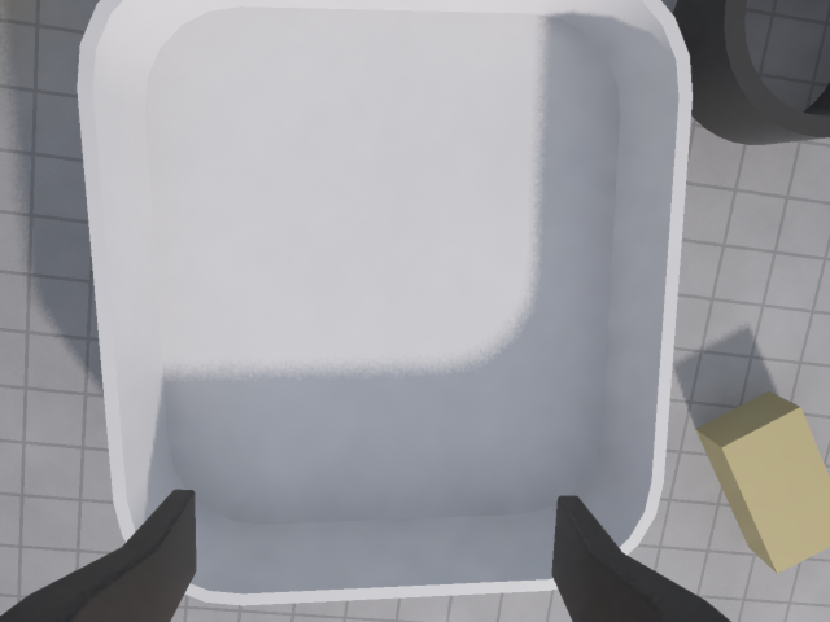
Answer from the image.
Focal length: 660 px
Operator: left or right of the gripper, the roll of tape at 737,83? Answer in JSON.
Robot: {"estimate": "right"}
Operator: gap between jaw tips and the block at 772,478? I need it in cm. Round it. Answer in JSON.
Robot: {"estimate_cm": 25}
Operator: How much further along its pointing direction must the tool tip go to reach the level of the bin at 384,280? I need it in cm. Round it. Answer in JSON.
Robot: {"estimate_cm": 17}
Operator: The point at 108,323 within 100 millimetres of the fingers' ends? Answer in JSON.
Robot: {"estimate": false}
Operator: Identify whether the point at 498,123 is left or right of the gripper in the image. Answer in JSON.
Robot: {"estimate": "right"}
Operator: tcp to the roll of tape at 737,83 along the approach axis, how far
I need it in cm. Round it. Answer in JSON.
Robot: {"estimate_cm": 13}
